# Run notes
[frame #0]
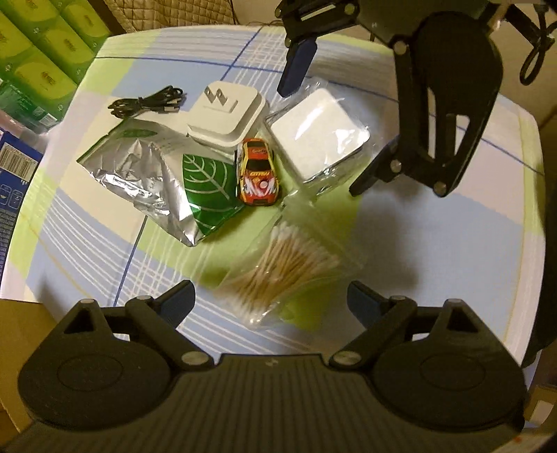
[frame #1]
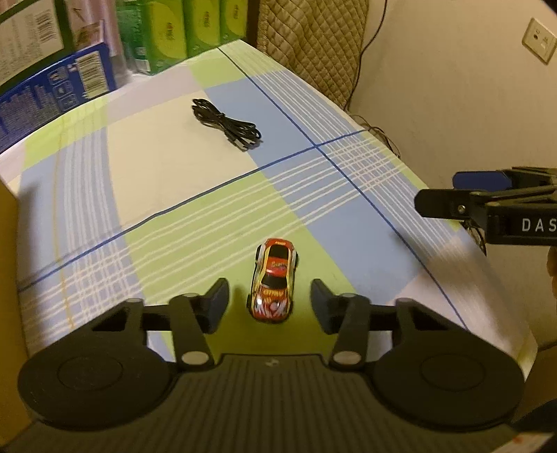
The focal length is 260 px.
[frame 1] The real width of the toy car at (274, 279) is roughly 3.0 cm.
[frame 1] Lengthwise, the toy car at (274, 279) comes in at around 6.3 cm.
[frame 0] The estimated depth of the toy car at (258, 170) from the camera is 18.1 cm.
